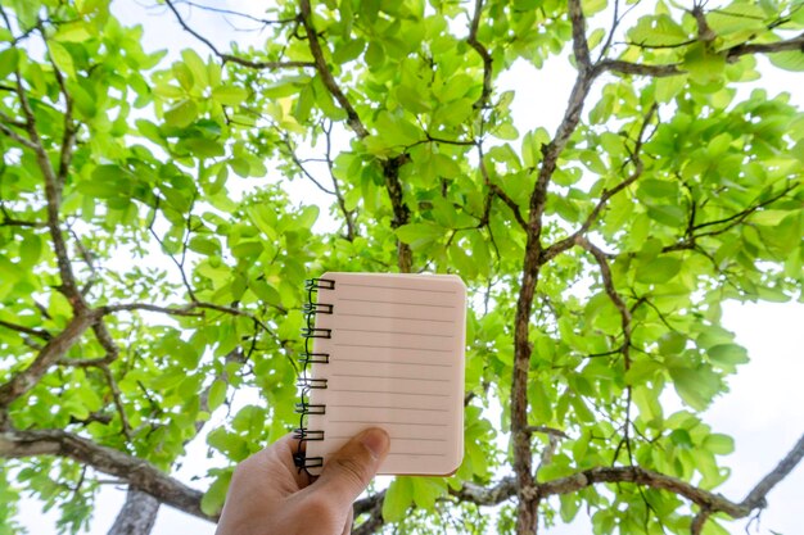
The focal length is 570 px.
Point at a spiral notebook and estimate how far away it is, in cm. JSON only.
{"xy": [384, 367], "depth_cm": 29.9}
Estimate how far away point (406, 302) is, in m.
0.305
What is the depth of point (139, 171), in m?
0.435
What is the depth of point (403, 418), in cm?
29.6
